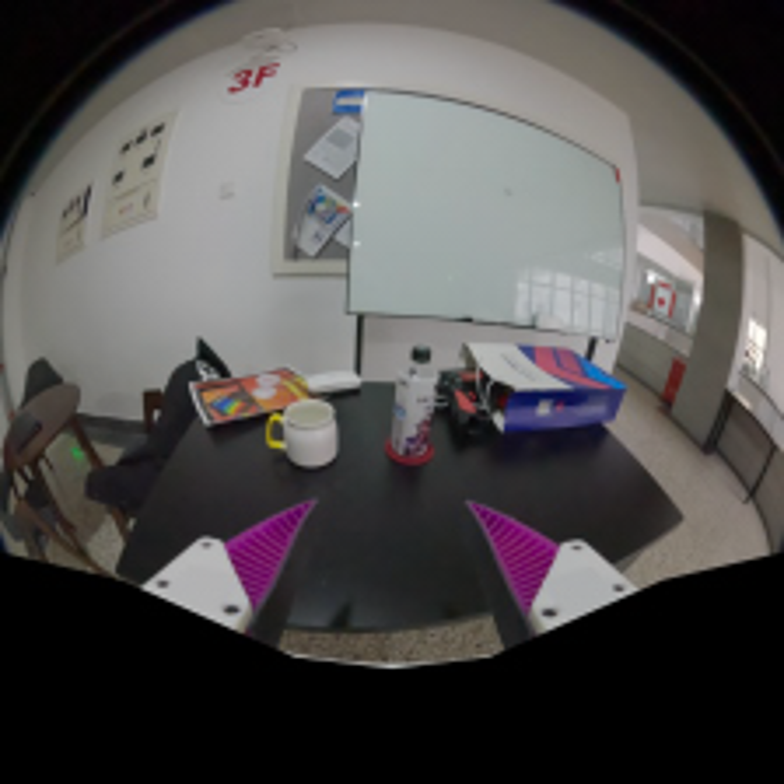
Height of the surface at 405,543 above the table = 0 mm
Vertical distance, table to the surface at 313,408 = 76 mm
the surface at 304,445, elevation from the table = 51 mm
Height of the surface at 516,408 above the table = 56 mm
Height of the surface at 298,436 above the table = 66 mm
